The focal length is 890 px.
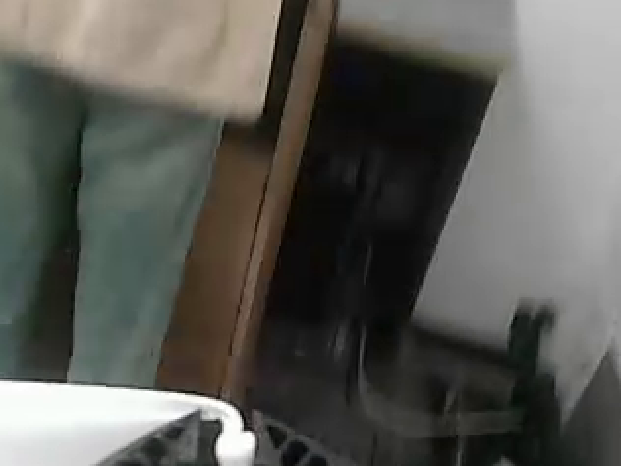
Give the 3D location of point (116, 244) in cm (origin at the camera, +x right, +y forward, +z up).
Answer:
(-22.5, 103.3, -1.4)

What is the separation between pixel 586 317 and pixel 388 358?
39.8cm

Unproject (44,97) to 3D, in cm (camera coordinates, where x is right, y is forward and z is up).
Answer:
(-28.7, 96.6, 14.6)

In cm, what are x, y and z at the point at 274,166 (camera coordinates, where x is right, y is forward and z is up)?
(-5.0, 123.5, 9.2)

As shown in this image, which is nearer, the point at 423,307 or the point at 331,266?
the point at 331,266

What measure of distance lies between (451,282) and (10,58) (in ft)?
3.860

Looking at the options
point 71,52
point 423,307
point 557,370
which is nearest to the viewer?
point 71,52

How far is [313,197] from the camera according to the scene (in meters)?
1.633

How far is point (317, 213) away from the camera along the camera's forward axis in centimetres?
165.0

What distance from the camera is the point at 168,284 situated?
1.086 meters

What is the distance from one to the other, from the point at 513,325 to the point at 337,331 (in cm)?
35.0

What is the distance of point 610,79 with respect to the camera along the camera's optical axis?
1.638 m

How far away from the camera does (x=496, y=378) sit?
178.2 cm

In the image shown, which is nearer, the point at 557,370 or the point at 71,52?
the point at 71,52

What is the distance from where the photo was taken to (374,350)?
1781 millimetres

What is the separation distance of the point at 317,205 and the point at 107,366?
0.629 meters

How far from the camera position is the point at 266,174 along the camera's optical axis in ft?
4.064

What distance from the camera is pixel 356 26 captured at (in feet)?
4.554

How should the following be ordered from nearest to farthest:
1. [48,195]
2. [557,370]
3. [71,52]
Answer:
[71,52] < [48,195] < [557,370]

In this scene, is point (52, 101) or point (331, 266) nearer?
point (52, 101)

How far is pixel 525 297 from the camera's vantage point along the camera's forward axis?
1.870 meters

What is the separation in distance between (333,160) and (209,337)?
40.4 cm

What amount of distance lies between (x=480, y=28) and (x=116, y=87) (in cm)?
73.1
